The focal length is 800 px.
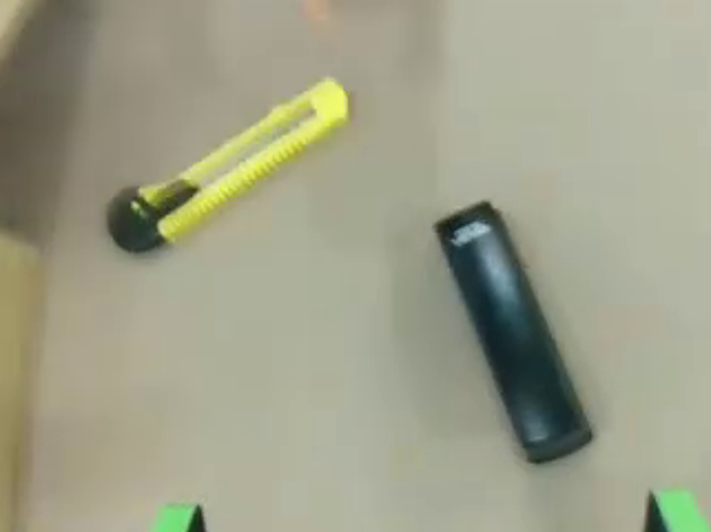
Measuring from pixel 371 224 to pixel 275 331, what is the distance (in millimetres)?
72

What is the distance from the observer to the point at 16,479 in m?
0.426

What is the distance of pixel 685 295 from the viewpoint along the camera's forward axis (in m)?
0.353

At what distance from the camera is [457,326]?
0.378 m

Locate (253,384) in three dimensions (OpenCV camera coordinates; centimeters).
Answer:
(-5.2, 5.9, 39.9)

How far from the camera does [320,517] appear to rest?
1.240 ft

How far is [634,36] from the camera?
382mm

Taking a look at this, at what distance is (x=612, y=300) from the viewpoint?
361mm

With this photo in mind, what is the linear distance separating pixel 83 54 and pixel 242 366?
0.741 ft

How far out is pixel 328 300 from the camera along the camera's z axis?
0.397 metres

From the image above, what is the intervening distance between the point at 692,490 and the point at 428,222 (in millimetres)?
180

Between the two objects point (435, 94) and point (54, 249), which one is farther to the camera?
point (54, 249)

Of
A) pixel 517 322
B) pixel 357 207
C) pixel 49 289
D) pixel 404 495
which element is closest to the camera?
pixel 517 322

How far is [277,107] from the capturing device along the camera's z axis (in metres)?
0.423

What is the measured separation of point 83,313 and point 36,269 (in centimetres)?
4.5

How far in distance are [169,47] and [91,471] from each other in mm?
245

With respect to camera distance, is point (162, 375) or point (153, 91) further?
point (153, 91)

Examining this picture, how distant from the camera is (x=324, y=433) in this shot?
15.17 inches

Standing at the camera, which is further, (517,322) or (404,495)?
(404,495)

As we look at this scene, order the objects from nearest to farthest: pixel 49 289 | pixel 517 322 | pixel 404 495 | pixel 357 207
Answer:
pixel 517 322 → pixel 404 495 → pixel 357 207 → pixel 49 289

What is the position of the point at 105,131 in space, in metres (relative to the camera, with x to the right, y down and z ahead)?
(-0.148, -0.079, 0.454)

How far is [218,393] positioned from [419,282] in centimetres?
11.7

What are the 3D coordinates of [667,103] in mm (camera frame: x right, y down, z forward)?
(153, -82, 371)
